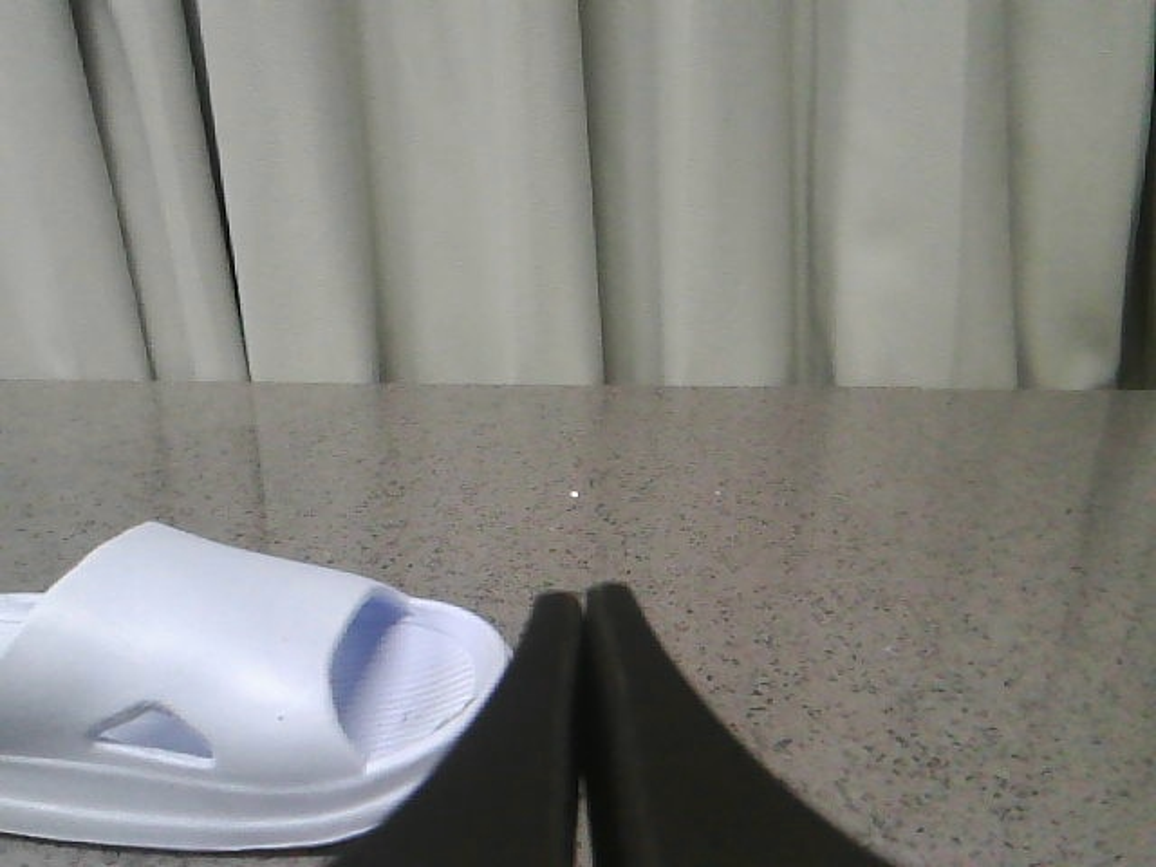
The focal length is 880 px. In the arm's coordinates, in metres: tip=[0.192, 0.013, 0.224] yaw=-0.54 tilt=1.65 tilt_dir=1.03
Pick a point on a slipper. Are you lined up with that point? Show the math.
Slipper: at (206, 694)
Going straight down, the gripper lands: below the picture
Gap right in the picture ~ -0.098 m
Gap up in the picture ~ 0.096 m
Picture right, in the arm's axes = (cos(yaw), sin(yaw)) = (cos(-0.54), sin(-0.54)) = (0.858, -0.514)
Picture up, in the arm's axes = (-sin(yaw), cos(yaw)) = (0.514, 0.858)
Move = gap right * picture right + gap up * picture up = -0.098 * (0.858, -0.514) + 0.096 * (0.514, 0.858) = (-0.035, 0.133) m
Target = tip + move = (0.192, 0.013) + (-0.035, 0.133) = (0.157, 0.146) m
Length of the move = sqrt((-0.035)**2 + 0.133**2) = 0.138 m
Lined up (within 0.02 m)? 0.138 >= 0.02, so no
